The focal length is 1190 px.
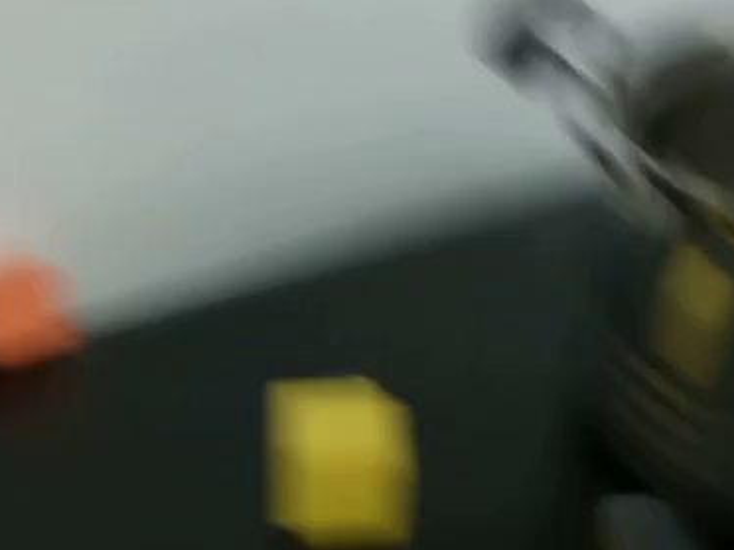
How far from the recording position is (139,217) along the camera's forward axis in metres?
0.524

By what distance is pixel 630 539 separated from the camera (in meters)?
0.101

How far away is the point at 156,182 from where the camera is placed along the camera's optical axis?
0.521 metres

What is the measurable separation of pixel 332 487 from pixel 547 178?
283mm

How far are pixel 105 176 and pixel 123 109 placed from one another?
3.0cm

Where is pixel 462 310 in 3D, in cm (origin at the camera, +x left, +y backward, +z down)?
(-4.5, -56.3, 1.7)

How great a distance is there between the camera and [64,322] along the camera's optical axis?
1.718 feet

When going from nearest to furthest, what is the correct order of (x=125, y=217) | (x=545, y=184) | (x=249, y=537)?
(x=249, y=537)
(x=125, y=217)
(x=545, y=184)

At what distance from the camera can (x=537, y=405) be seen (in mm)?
492

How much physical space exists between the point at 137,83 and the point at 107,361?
0.404 ft

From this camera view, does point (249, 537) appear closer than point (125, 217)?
Yes

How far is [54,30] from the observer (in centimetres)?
46.8

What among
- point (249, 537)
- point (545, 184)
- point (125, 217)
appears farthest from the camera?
point (545, 184)

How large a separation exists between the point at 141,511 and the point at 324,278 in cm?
18.6

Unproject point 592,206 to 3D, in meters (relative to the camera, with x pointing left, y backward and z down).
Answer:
(-0.123, -0.653, -0.038)

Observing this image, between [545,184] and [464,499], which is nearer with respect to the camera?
[464,499]

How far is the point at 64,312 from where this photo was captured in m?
0.523

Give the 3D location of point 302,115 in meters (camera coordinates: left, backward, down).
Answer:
(0.030, -0.547, -0.074)

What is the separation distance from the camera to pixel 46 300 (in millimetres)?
508

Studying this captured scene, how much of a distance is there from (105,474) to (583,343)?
216mm

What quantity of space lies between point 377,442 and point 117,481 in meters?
0.106

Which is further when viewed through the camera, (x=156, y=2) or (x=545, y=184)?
(x=545, y=184)

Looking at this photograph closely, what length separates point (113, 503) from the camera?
0.438m
